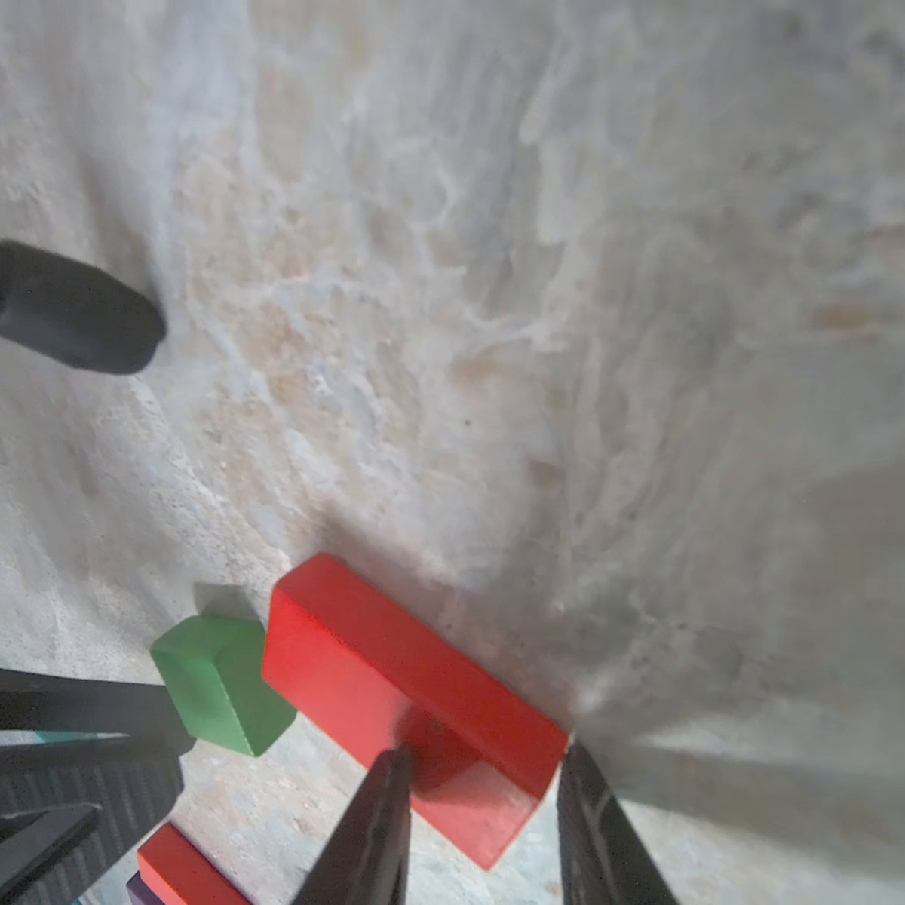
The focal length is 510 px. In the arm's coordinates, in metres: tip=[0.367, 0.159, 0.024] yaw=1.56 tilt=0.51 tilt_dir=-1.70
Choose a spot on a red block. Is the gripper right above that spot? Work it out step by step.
Red block: pixel (406, 675)
Going straight down, the gripper lands at: (486, 764)
Error right in the picture ≈ -0.016 m
Error up in the picture ≈ 0.014 m
Picture right, in the arm's axes = (cos(yaw), sin(yaw)) = (cos(1.56), sin(1.56)) = (0.011, 1.000)
Picture up, in the arm's axes = (-sin(yaw), cos(yaw)) = (-1.000, 0.011)
Move = error right × picture right + error up × picture up = -0.016 × (0.011, 1.000) + 0.014 × (-1.000, 0.011) = (-0.014, -0.016) m
New position = tip + move = (0.367, 0.159) + (-0.014, -0.016) = (0.353, 0.143) m
Length of the move = √((-0.014)² + (-0.016)²) = 0.021 m
Lined up (within 0.02 m)? 0.021 ≥ 0.02, so no
